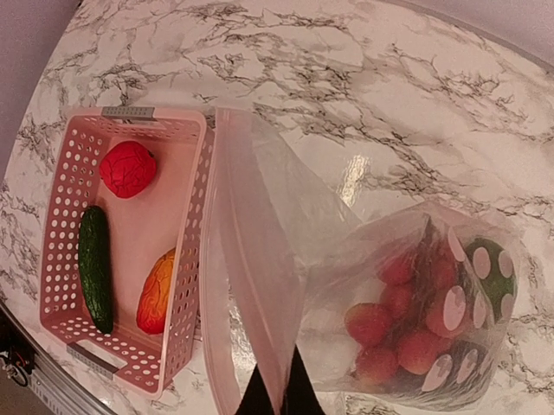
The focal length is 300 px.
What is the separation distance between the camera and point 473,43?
0.942ft

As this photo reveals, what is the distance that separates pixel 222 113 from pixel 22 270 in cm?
47.2

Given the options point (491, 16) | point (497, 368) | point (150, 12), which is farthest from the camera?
point (150, 12)

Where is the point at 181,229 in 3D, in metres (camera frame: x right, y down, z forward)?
(-0.077, 0.022, 0.252)

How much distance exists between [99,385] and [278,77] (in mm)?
516

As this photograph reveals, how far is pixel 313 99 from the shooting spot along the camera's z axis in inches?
12.84

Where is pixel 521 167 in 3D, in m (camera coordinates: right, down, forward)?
(0.297, -0.044, 0.263)

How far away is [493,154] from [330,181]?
20.0cm

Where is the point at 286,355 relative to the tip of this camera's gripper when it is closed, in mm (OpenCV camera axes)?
(4, -6, -11)

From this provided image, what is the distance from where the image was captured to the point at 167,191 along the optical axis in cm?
35.1

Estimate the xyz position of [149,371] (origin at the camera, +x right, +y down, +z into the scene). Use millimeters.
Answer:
(-136, 188, 282)

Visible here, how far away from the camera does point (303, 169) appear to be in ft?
1.047

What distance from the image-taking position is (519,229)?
10.17 inches

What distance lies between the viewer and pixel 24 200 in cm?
43.0

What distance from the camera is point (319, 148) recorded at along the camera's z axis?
0.319 meters

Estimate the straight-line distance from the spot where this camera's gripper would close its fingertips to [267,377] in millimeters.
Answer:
20

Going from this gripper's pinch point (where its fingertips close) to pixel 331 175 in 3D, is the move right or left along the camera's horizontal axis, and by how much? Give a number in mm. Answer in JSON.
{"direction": "right", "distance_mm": 65}

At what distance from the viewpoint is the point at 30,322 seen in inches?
15.83

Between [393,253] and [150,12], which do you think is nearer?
[393,253]

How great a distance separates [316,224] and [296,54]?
208 millimetres

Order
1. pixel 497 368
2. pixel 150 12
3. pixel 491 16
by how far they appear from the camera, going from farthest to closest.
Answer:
pixel 150 12
pixel 491 16
pixel 497 368

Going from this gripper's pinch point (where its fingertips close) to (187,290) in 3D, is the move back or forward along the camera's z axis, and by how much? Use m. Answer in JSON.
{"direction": "forward", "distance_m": 0.200}

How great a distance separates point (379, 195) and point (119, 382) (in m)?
0.345

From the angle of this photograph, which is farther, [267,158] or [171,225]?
[171,225]

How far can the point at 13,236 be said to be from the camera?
0.432m

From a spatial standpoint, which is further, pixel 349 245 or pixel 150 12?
pixel 150 12

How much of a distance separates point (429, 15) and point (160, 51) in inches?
15.23
